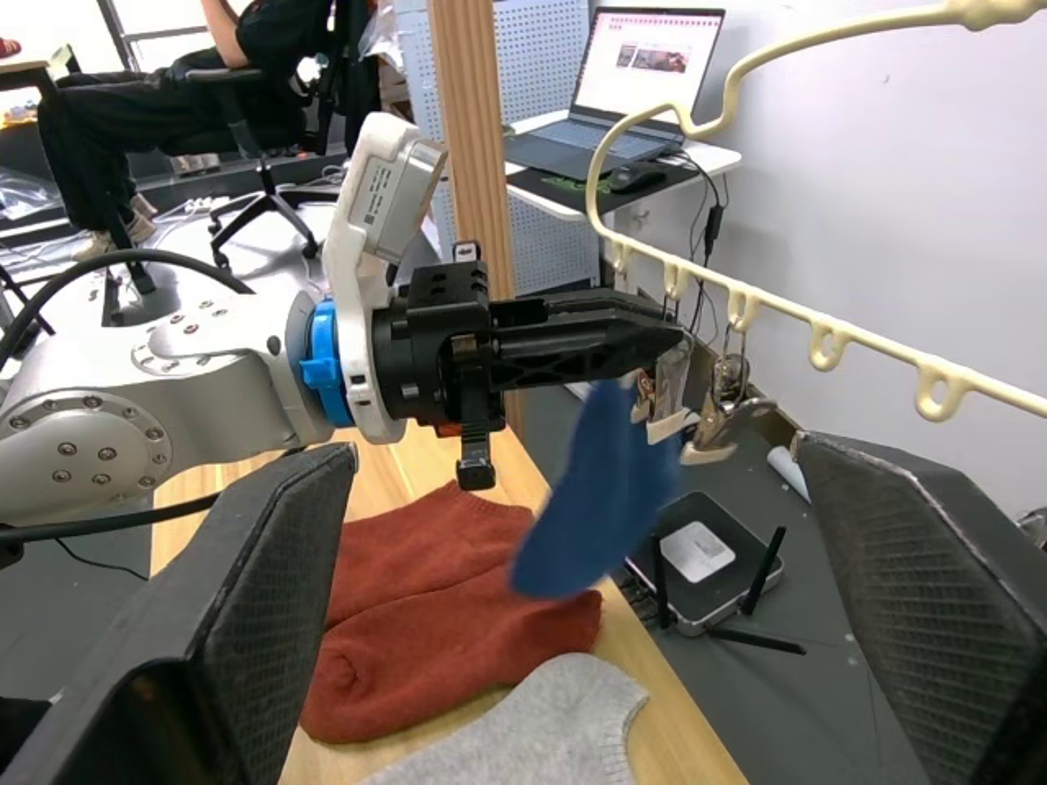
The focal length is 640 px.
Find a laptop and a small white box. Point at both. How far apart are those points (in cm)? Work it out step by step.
Laptop: pixel (656, 48), depth: about 119.4 cm
Small white box: pixel (696, 556), depth: about 112.3 cm
Difference across the image: about 93.6 cm
Depth difference = 119.4 - 112.3 = 7.1 cm
Straight-line distance = sqrt(difference across the image^2 + depth difference^2) = sqrt(93.6^2 + 7.1^2) = 93.9 cm
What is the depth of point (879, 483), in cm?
8.3
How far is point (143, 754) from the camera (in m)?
0.057
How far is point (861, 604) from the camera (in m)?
0.087
